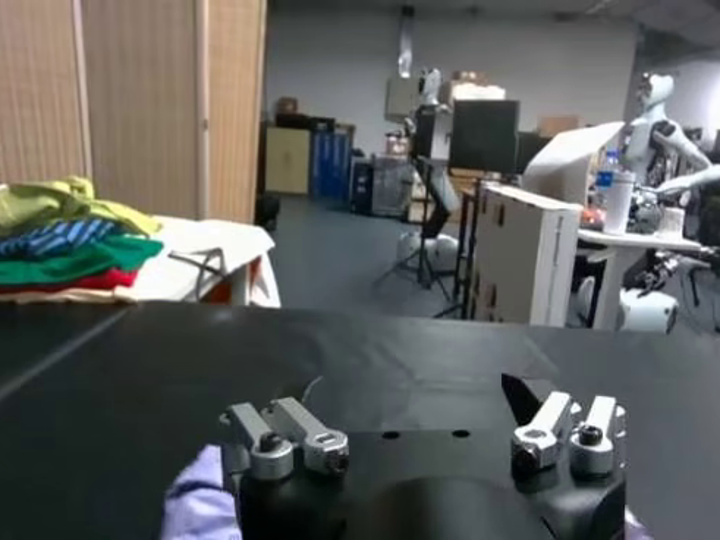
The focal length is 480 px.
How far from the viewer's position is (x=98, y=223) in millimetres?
749

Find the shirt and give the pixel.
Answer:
(198, 492)

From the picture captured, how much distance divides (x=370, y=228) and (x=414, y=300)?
238.0 cm

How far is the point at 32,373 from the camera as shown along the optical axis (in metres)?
0.47

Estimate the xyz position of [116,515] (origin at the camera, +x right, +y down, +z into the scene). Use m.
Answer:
(-0.150, 0.152, 0.308)

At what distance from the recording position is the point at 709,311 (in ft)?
10.65

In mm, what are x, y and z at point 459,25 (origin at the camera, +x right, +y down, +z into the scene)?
(1260, -3063, 5950)

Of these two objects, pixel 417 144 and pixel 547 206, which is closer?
pixel 547 206

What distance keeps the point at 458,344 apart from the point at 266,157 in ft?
22.51

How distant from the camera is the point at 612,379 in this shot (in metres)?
0.51

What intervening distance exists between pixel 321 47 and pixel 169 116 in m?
4.91

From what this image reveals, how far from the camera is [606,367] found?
0.54 metres

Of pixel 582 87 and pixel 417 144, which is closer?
pixel 417 144

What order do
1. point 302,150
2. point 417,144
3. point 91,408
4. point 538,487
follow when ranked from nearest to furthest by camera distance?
point 538,487, point 91,408, point 417,144, point 302,150

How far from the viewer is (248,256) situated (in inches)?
41.73

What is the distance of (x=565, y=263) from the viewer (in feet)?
4.37

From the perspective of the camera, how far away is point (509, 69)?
19.570ft

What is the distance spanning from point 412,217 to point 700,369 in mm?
5565
